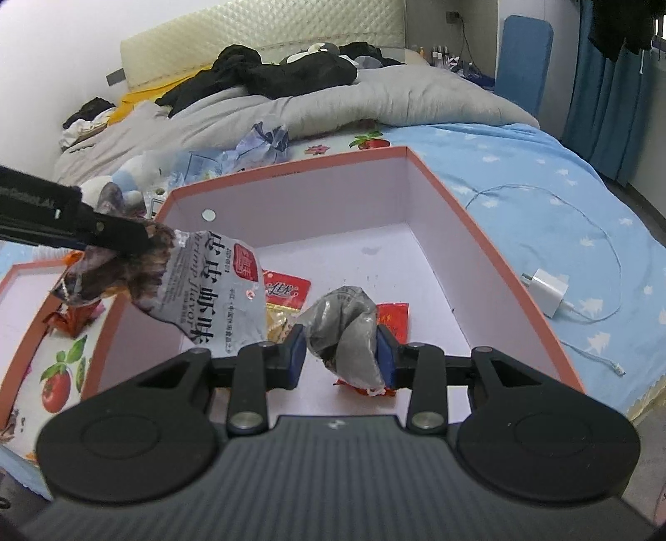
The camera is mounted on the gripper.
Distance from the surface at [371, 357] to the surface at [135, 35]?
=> roughly 223.1 cm
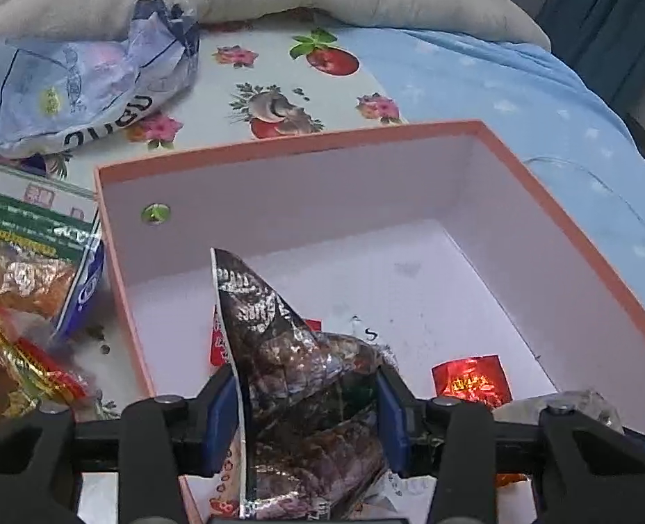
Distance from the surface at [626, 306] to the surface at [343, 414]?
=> roughly 26.7 cm
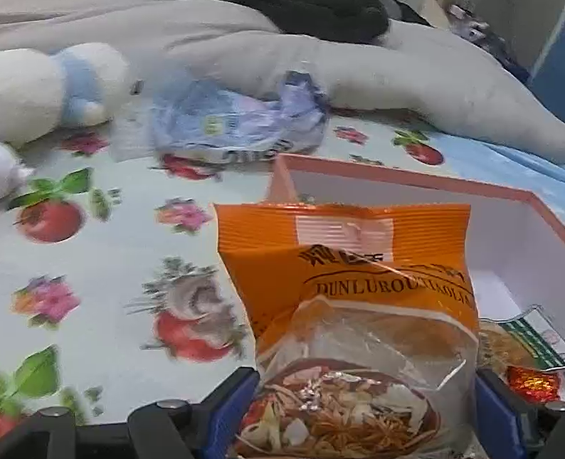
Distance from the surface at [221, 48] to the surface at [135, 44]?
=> roughly 13.2 cm
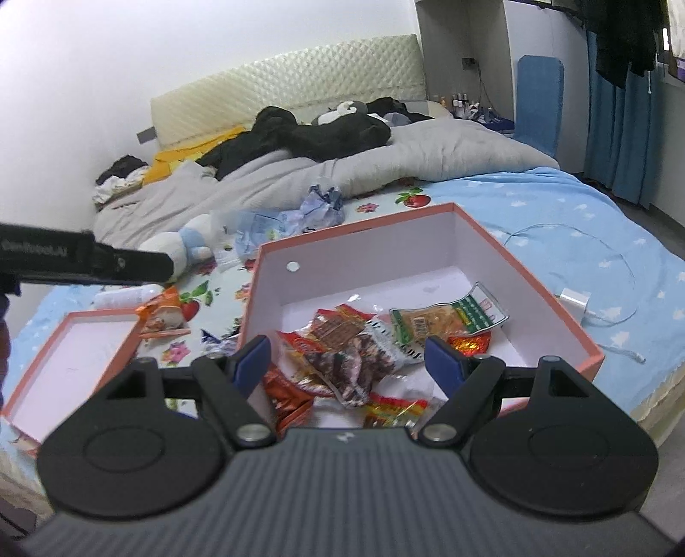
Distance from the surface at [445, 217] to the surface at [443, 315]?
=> roughly 15.9 cm
